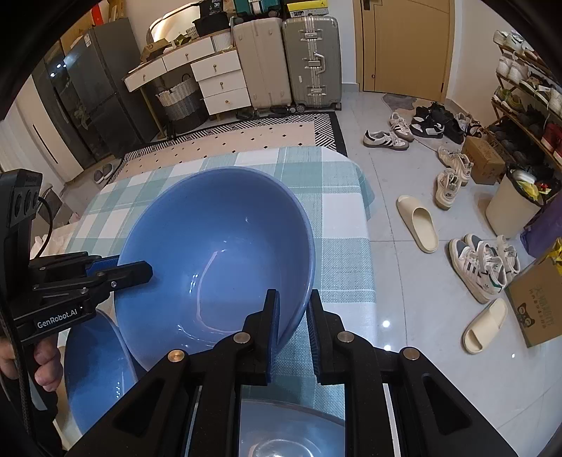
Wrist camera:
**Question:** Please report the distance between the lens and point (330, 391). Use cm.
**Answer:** 17 cm

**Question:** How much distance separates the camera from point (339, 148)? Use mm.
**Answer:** 1141 mm

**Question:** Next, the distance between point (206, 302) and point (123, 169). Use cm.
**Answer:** 218 cm

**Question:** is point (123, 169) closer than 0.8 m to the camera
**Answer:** nope

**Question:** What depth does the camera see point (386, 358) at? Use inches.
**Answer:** 3 in

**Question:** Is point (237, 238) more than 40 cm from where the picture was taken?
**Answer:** nope

